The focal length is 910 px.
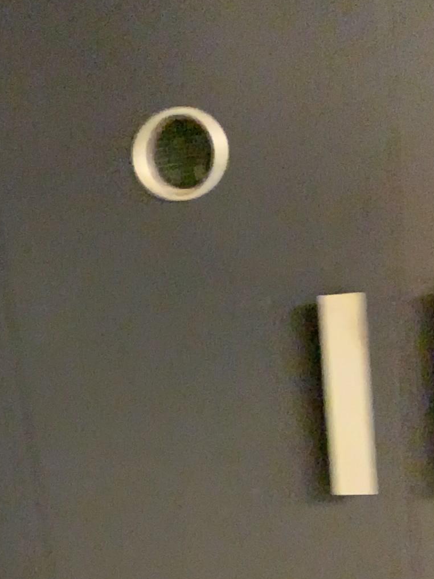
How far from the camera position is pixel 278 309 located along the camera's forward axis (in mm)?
2013

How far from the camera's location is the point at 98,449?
7.00ft

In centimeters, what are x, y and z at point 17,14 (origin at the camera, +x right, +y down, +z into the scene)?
(-43, -59, 200)

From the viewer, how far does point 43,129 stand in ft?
6.68

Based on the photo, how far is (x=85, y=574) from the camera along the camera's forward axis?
2.19 metres

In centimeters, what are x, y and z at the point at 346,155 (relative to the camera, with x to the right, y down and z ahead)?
(27, -27, 194)

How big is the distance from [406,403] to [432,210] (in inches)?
16.2

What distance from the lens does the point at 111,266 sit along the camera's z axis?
2.06 metres

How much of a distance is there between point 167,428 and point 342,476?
0.41 meters

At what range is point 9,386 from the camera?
215 centimetres

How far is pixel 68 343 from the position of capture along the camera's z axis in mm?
2105

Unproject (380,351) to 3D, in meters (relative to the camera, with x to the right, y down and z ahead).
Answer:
(0.35, 0.13, 1.97)

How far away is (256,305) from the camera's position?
2020 mm

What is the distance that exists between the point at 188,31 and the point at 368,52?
1.21 feet

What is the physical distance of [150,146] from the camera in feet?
6.58
